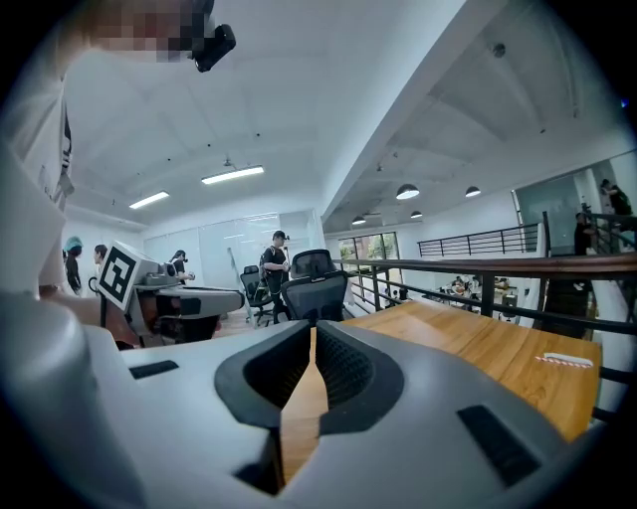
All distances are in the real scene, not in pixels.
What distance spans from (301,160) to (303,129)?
2.880ft

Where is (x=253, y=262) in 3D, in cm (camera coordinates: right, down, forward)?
(-162.4, 24.9, 359.1)

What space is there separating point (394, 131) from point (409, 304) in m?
1.460

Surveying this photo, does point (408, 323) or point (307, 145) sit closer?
point (408, 323)

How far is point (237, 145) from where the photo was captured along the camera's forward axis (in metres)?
2.541

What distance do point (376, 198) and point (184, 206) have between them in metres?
6.877

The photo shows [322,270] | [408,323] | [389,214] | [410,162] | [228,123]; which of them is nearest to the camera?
[408,323]

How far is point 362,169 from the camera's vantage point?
5.805 feet

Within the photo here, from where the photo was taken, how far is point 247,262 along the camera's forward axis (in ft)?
11.696

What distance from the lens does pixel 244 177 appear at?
11.248 ft

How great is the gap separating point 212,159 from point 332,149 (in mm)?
2705

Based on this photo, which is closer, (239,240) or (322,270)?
(322,270)

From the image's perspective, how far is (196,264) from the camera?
10.924 ft

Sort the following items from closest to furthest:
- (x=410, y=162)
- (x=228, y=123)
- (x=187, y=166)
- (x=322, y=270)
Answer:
(x=322, y=270)
(x=228, y=123)
(x=187, y=166)
(x=410, y=162)

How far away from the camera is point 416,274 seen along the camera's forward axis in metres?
6.890

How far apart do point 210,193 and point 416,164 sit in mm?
6071

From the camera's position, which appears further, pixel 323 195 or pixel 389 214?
pixel 389 214

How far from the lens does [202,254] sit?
3.366 m

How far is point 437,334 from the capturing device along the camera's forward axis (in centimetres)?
50.0

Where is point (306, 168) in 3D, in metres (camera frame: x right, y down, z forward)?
(-0.320, -2.249, 3.677)

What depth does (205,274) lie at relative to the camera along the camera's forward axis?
3357 millimetres

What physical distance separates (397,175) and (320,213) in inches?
123.51

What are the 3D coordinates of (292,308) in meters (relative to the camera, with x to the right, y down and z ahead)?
(-0.197, 0.422, 1.090)
